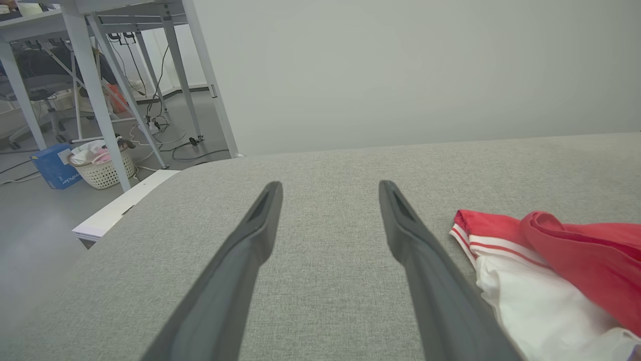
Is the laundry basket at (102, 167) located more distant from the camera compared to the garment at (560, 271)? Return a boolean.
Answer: True
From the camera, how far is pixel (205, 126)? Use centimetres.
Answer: 183.9
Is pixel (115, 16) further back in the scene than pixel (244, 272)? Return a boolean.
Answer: True
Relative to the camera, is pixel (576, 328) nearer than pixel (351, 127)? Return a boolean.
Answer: True
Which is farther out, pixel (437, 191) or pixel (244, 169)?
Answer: pixel (244, 169)
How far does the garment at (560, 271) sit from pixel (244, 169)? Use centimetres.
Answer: 42.3
